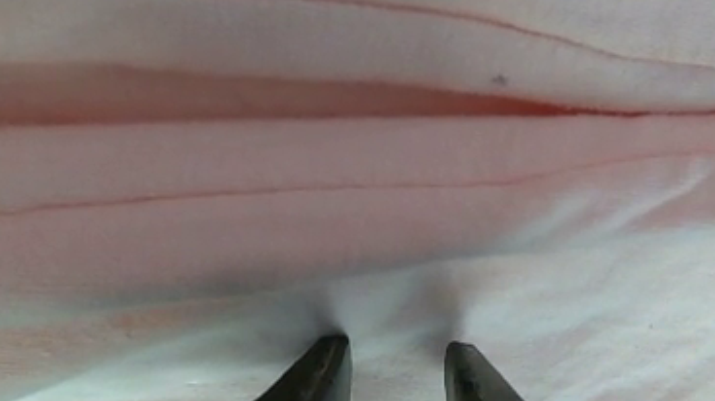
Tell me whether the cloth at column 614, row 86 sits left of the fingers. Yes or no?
no
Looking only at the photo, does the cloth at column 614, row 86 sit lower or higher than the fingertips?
The cloth at column 614, row 86 is higher in the photo.
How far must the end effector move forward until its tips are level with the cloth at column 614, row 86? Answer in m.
In the pointing direction, the distance still to close between the jaws and the cloth at column 614, row 86 is 0.013 meters.
